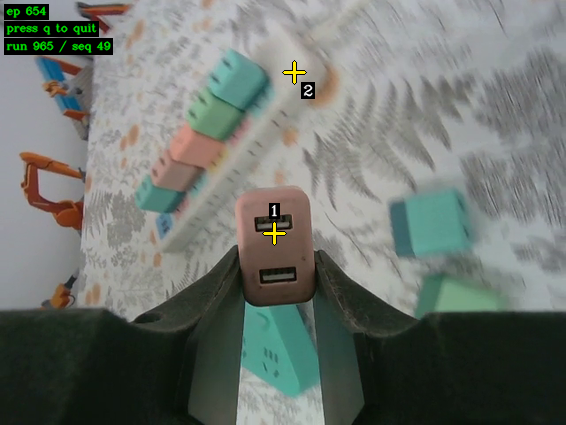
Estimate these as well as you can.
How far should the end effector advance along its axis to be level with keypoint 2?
Around 8.6 inches.

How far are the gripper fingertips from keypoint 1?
Around 1.4 inches.

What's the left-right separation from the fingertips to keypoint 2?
Right 0.4 inches.

